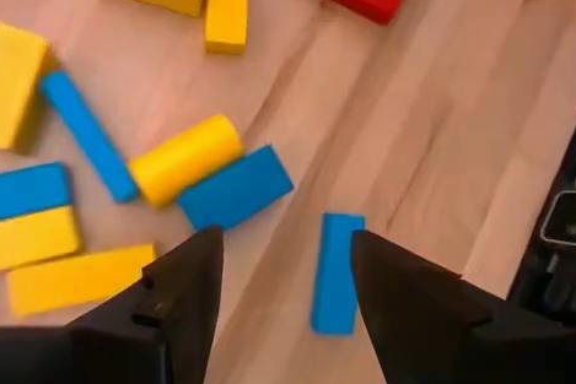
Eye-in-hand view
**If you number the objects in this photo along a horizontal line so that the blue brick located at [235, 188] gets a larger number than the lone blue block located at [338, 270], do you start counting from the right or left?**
right

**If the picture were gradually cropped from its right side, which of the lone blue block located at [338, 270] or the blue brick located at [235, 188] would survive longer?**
the blue brick

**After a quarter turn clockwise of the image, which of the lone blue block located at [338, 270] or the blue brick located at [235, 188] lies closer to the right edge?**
the blue brick

